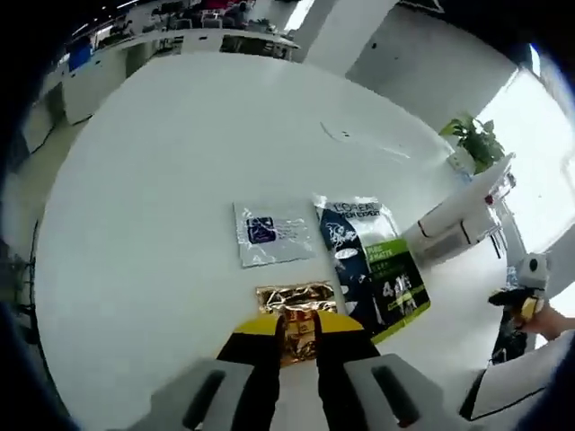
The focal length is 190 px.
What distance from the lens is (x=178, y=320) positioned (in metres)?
0.105

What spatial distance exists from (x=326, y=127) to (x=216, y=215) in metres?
0.247

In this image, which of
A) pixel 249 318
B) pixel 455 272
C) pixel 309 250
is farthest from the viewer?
pixel 455 272

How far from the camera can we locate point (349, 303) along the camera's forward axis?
0.149m

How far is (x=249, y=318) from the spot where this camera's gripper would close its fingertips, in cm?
3.5

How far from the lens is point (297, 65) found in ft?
1.767

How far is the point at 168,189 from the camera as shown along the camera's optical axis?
0.148 m

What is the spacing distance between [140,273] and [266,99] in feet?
1.082

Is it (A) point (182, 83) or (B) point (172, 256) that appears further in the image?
(A) point (182, 83)

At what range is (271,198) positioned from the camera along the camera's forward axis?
18.1cm

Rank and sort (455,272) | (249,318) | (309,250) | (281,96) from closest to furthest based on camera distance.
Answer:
1. (249,318)
2. (309,250)
3. (455,272)
4. (281,96)

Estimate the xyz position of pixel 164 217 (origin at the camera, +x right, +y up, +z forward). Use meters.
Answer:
(-0.112, 0.009, 0.135)

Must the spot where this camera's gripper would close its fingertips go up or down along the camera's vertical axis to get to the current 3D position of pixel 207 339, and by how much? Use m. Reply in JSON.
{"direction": "down", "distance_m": 0.028}

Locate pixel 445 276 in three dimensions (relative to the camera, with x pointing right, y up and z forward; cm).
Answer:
(23.4, -7.6, 22.3)

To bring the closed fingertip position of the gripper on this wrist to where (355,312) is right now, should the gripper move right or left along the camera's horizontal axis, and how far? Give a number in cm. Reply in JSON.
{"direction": "right", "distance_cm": 5.4}

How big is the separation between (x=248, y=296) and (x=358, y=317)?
0.094 metres

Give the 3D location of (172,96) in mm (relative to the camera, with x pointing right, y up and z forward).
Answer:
(-213, 228, 218)

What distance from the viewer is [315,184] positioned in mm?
211

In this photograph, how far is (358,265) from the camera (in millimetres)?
171

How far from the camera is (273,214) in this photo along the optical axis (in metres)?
0.173

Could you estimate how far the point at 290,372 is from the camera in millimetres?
112

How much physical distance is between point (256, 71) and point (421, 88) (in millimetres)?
2545

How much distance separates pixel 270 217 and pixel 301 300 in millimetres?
77

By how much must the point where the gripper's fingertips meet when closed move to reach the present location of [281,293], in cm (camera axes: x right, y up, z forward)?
(-0.8, 0.1, 1.5)

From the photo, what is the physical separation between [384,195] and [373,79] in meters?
3.135

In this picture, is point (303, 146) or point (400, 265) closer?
point (400, 265)
